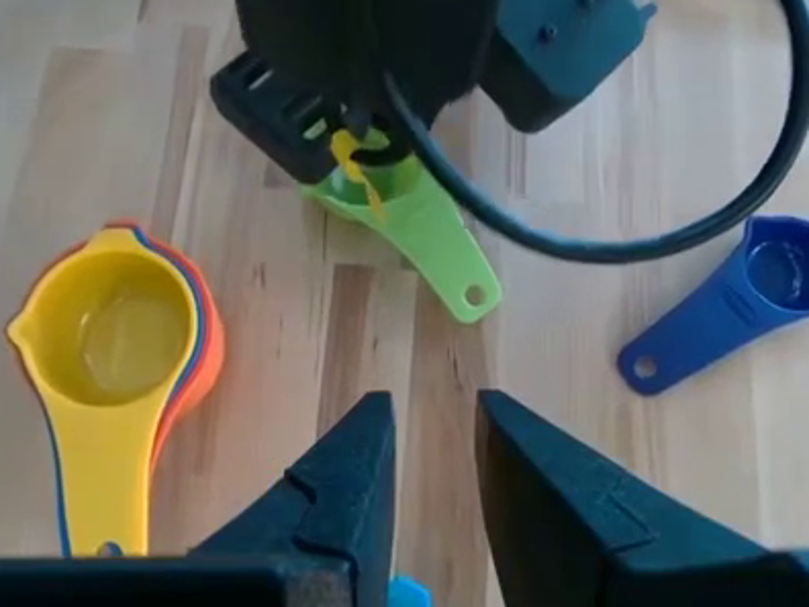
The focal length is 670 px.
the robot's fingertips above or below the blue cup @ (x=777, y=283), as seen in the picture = below
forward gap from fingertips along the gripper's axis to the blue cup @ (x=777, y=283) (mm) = 238
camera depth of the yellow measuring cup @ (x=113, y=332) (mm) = 299
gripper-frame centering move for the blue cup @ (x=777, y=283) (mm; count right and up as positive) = [201, -56]
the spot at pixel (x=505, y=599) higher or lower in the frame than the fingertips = lower
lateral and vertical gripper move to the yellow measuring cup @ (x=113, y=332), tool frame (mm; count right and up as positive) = [-130, -60]
